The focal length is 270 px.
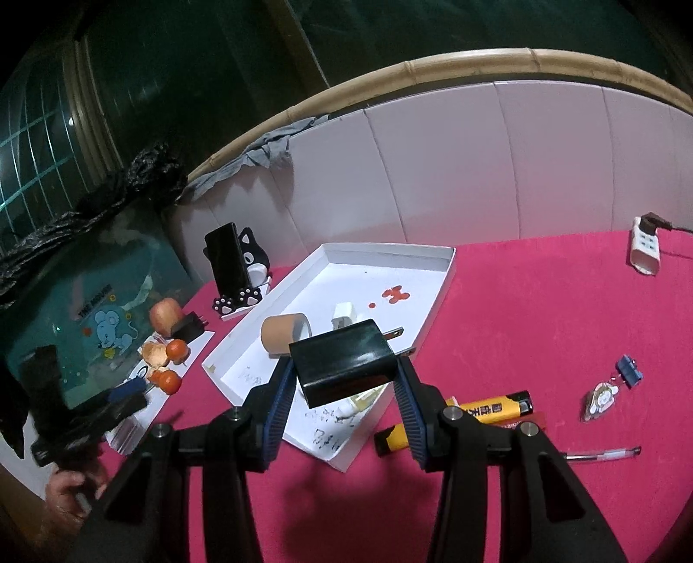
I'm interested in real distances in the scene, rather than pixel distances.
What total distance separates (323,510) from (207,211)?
1.954ft

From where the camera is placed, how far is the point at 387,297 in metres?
0.366

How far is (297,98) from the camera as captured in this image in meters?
0.420

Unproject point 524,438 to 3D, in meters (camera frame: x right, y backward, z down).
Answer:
(0.056, -0.059, 0.045)

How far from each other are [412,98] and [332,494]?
0.469m

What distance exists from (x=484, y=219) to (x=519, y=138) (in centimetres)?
14.4

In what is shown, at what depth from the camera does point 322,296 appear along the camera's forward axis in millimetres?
426

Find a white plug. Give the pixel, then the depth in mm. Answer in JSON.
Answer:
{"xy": [344, 314], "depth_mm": 327}

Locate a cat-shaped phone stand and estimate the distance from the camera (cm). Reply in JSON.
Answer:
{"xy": [236, 271], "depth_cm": 46.8}

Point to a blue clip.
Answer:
(630,368)

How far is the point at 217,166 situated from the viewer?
469mm

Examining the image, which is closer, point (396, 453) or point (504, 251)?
point (396, 453)

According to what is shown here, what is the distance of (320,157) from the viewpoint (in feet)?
1.276

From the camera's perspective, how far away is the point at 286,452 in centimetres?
23.3

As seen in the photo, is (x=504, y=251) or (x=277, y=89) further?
(x=277, y=89)

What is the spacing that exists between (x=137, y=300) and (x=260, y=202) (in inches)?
14.61

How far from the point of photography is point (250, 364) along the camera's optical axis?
354mm

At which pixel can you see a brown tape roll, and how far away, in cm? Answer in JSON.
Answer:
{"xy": [284, 334], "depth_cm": 31.5}

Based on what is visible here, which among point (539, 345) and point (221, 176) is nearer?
point (539, 345)

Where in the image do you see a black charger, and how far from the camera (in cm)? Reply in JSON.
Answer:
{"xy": [344, 362], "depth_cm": 10.9}

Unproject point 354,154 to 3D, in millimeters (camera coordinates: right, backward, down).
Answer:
(16, -370, -211)

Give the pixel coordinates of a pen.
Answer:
(602, 455)

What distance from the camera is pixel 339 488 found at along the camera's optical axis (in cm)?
18.7
